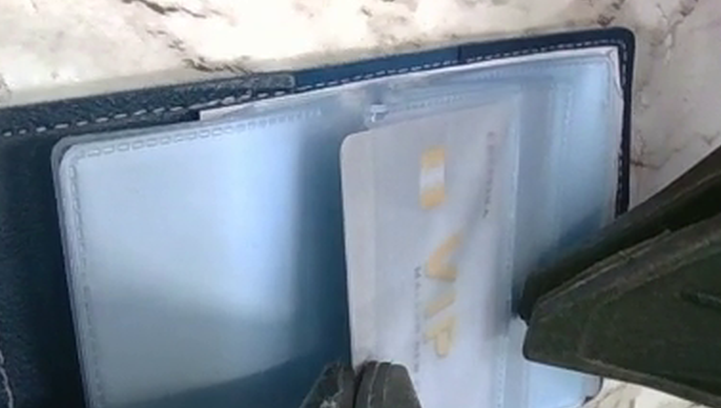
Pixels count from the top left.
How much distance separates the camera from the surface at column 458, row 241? 6.8 in
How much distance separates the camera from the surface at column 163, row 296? 5.2 in
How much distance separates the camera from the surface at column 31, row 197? 4.7 in
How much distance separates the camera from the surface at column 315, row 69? 6.0 in
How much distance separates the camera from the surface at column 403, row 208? 6.3 in
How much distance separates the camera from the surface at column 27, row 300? 4.8 in
